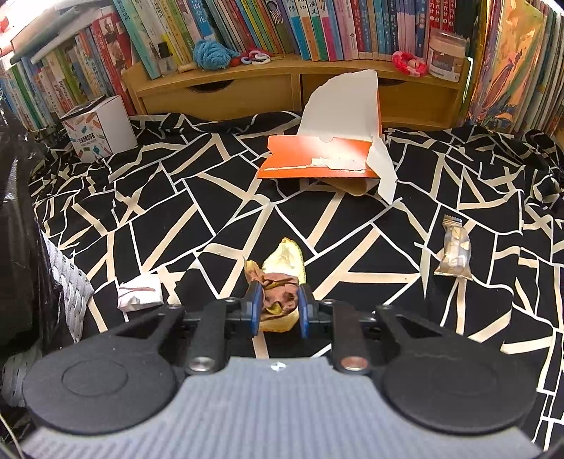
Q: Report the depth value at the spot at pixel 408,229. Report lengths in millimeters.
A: 225 mm
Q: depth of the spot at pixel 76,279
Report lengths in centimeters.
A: 18.7 cm
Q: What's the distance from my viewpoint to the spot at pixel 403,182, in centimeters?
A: 25.7 cm
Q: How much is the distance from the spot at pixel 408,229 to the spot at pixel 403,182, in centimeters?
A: 6.0 cm
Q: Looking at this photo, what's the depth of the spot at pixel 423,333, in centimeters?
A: 7.1 cm
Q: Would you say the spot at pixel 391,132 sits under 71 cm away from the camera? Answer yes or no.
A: yes
